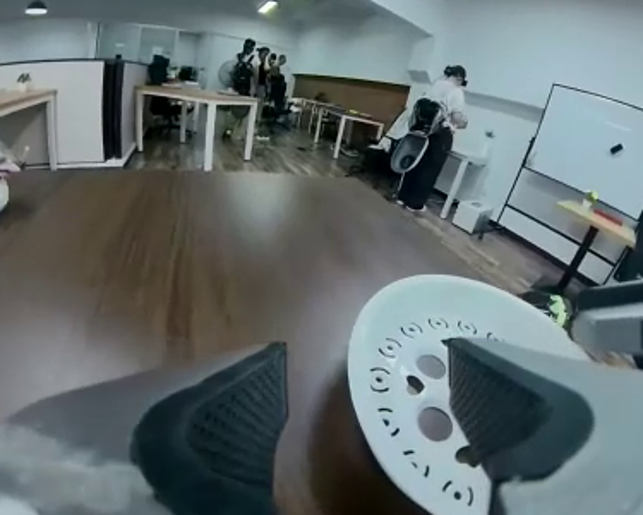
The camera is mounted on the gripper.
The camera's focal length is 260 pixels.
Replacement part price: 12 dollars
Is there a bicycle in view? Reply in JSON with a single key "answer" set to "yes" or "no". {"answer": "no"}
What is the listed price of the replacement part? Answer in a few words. 12 dollars
Please tell me the depth of the spot near (402, 375) as seen from the camera. Give it in m. Roughly is fine. Reply in plain English. The spot near (402, 375) lies at roughly 0.2 metres from the camera.
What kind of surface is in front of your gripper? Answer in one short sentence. It is a brown wooden-looking tabletop.
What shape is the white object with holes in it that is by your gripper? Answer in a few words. Round, like a disc
